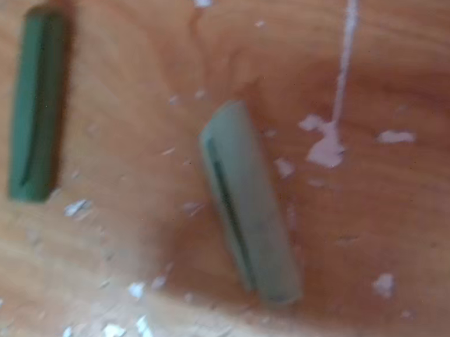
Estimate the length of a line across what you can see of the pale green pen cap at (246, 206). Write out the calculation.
Actual span: about 1.8 cm
Edges: (220, 214), (277, 198)
Span in pixels = sqrt((277 - 220)^2 + (214 - 198)^2) = 59 px
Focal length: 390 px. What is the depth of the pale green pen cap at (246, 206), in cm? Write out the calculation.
Depth = focal length * actual span / span in pixels = 390 * 1.8 / 59 = 11.9 cm
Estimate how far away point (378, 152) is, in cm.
12.1
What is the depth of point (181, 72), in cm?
12.6
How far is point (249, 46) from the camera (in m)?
0.123
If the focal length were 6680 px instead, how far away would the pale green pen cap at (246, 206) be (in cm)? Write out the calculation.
Depth = focal length * actual span / span in pixels = 6680 * 1.8 / 59 = 203.8 cm
